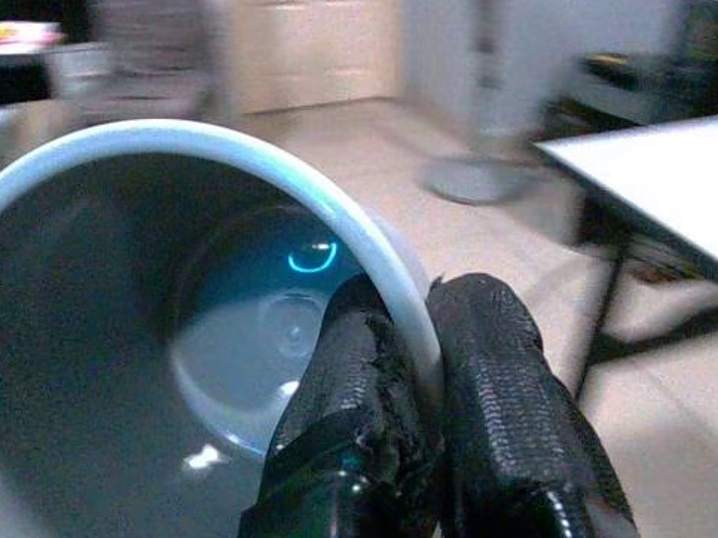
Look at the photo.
Depth reading at the blue cup near (147, 390)? In m, please. Reply in plain English.
In this image, the depth of the blue cup near (147, 390) is roughly 0.126 m.
distance camera the spot at (586, 388)
In m, please. Reply in plain English.
From the viewpoint of this photo, the spot at (586, 388) is 0.643 m away.
If you measured from the camera, would the spot at (193, 506) or the spot at (376, 396) be closer? Reply in plain English.
Comparing the spot at (193, 506) with the spot at (376, 396), the nearer to the camera is the spot at (376, 396).
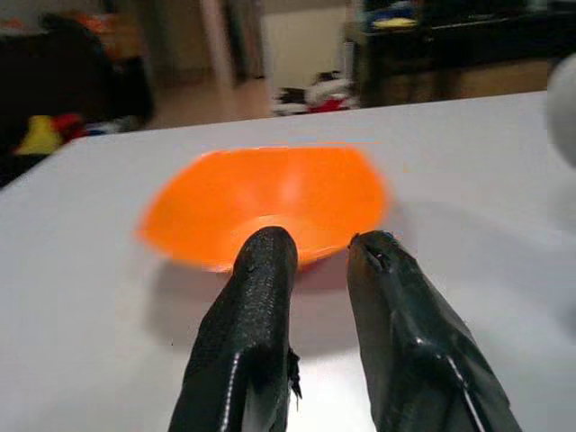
Depth reading at the orange bowl near (269, 193)? In m, please. Reply in plain English.
In this image, the depth of the orange bowl near (269, 193) is roughly 0.350 m.
distance camera the spot at (214, 331)
In m, please. Reply in plain English.
From the viewpoint of this photo, the spot at (214, 331) is 0.064 m away.
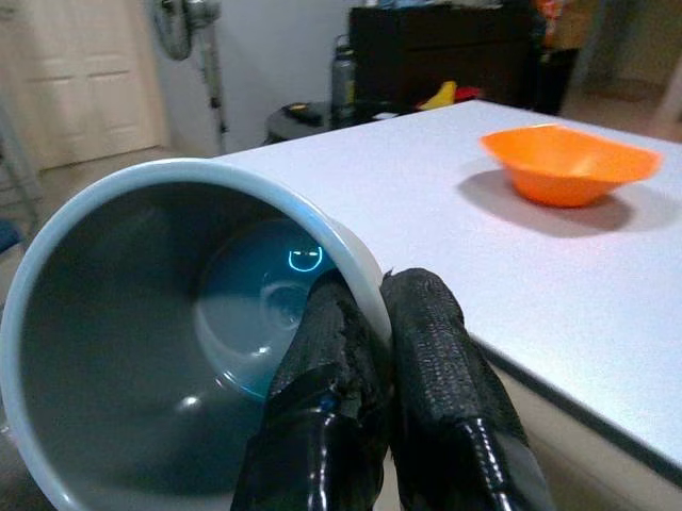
Depth reading at the bowl near (137, 319)? In m, please. Reply in plain English.
In this image, the depth of the bowl near (137, 319) is roughly 0.120 m.
distance camera the spot at (458, 358)
In m, please. Reply in plain English.
From the viewpoint of this photo, the spot at (458, 358) is 0.061 m away.
